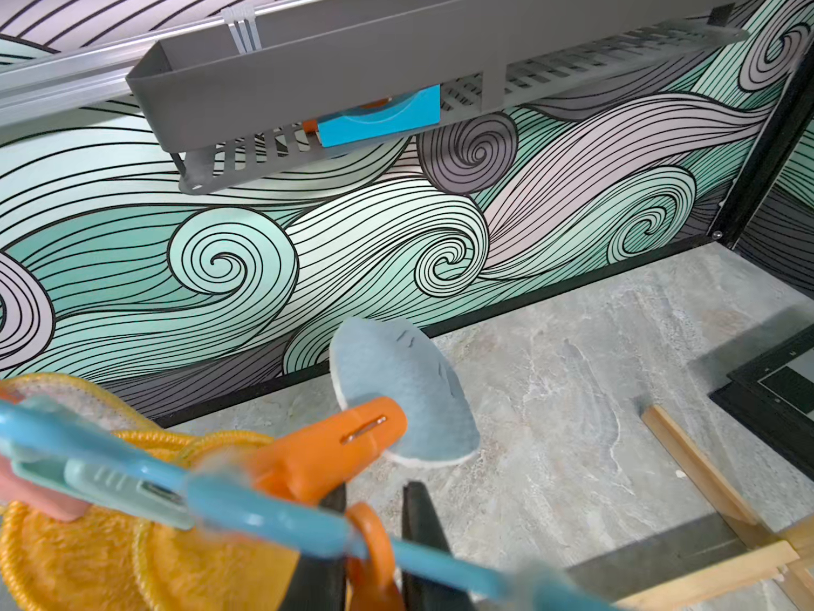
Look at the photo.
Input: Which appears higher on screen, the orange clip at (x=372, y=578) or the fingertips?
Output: the fingertips
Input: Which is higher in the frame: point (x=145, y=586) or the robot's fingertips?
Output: the robot's fingertips
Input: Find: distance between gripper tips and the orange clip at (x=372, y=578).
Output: 3.2 cm
